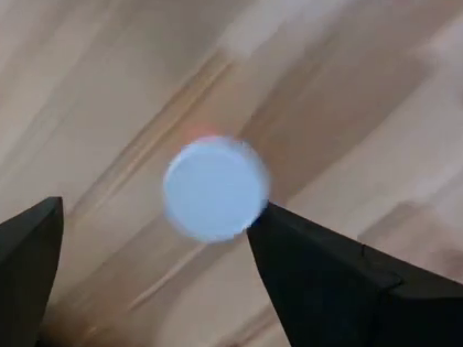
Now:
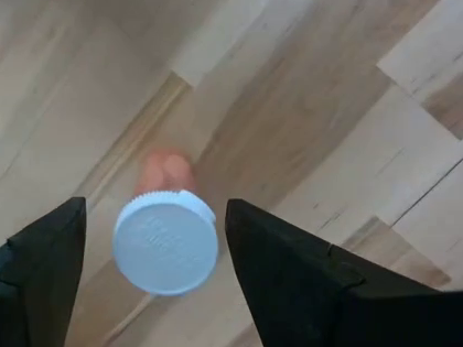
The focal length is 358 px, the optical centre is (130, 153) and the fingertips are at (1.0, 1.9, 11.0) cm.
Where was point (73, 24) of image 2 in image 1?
out of view
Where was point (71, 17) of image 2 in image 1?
out of view
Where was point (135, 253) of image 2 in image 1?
[186, 198]
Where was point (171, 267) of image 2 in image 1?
[223, 206]
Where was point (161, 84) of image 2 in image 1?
[211, 56]
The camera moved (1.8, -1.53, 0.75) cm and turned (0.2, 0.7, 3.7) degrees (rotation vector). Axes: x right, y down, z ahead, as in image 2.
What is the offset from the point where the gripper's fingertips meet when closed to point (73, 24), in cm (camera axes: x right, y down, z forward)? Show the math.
In image 1: out of view, so can't triangulate
Depth ≈ 15.8 cm
Right of the camera = (x − centre x) × depth / focal length = (73 − 130) × 15.8 / 358 = -2.5 cm
Down from the camera = (y − centre y) × depth / focal length = (24 − 153) × 15.8 / 358 = -5.7 cm
From the fingertips = (right, down, depth) − fingertips = (-2.5, -5.7, 15.8) − (1.0, 1.9, 11.0) = (-3.5, -7.6, 4.8) cm
Between the fingers? no
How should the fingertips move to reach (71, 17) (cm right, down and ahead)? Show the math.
In image 1: out of view, so can't triangulate
Depth ≈ 15.7 cm
Right of the camera = (x − centre x) × depth / focal length = (71 − 130) × 15.7 / 358 = -2.6 cm
Down from the camera = (y − centre y) × depth / focal length = (17 − 153) × 15.7 / 358 = -6.0 cm
From the fingertips = (right, down, depth) − fingertips = (-2.6, -6.0, 15.7) − (1.0, 1.9, 11.0) = (-3.6, -7.9, 4.7) cm
Between the fingers? no
